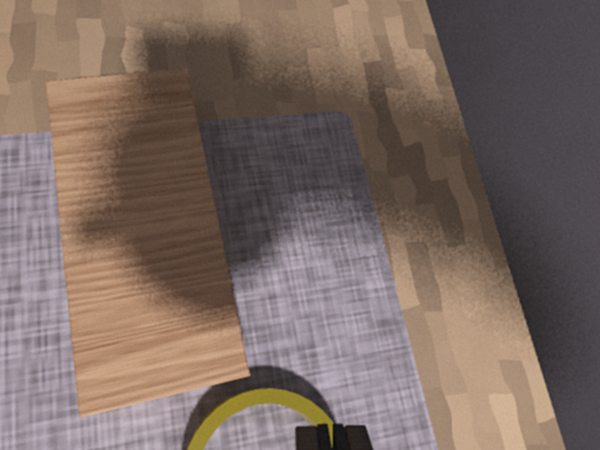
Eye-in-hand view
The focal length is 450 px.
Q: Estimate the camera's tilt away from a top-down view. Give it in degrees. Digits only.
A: 23
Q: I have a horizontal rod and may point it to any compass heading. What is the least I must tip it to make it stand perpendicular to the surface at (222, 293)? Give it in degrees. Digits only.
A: 90
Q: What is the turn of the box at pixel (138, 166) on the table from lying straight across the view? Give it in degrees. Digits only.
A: 76
